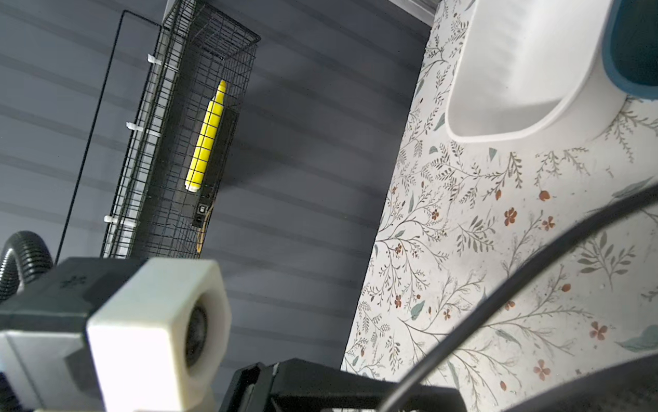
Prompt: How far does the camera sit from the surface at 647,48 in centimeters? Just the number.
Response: 21.1

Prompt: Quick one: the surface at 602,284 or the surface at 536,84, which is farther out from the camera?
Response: surface at 536,84

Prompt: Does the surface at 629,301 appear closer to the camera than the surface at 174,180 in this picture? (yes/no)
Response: Yes.

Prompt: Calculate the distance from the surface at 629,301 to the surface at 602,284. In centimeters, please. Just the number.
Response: 2.1

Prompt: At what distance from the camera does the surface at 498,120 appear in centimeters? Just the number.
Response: 36.1

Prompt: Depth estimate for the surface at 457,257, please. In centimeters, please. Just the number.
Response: 38.6

